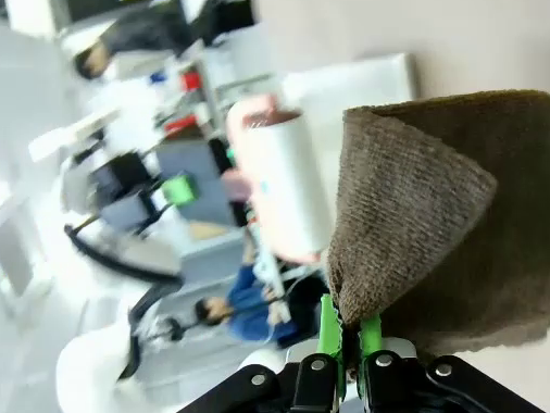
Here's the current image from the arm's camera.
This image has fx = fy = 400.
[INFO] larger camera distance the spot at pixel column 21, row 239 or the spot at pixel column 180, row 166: The spot at pixel column 21, row 239.
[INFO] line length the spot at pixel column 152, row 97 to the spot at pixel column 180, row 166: 556 centimetres.
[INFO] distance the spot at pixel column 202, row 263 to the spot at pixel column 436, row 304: 555 centimetres.
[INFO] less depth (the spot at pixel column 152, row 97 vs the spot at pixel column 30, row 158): The spot at pixel column 30, row 158.
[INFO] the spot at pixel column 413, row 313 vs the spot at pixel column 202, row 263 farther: The spot at pixel column 202, row 263.
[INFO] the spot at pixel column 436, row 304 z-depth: 14 centimetres.
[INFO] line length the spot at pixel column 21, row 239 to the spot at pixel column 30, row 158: 99 centimetres.
